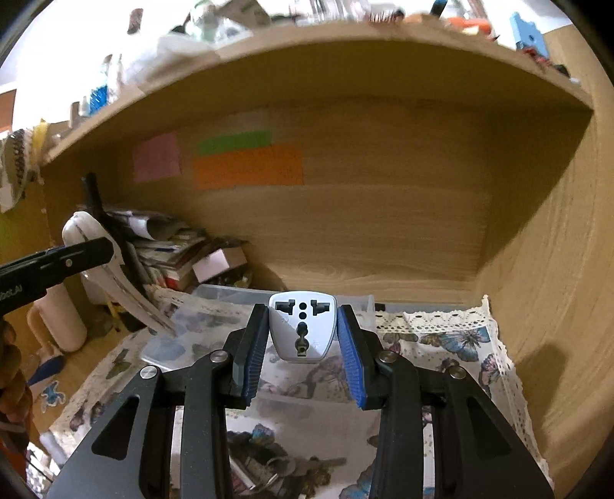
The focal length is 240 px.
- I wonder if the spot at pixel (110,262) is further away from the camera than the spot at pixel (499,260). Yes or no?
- No
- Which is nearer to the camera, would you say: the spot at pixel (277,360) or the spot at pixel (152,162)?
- The spot at pixel (277,360)
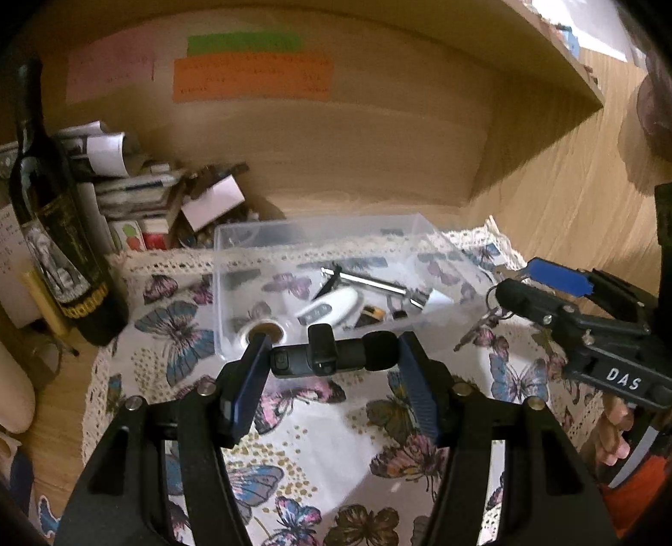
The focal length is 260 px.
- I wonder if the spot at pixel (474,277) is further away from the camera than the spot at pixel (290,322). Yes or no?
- Yes
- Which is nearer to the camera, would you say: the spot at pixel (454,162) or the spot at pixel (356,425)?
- The spot at pixel (356,425)
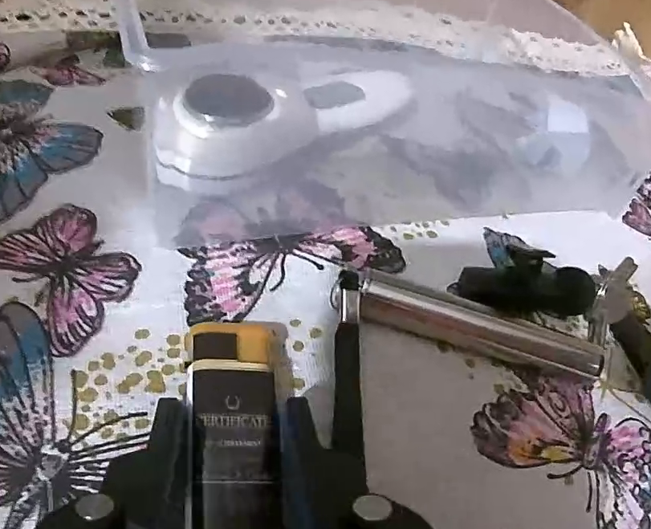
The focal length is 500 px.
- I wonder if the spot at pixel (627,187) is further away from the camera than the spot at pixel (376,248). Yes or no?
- Yes
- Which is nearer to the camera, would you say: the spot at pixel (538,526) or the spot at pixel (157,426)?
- The spot at pixel (157,426)
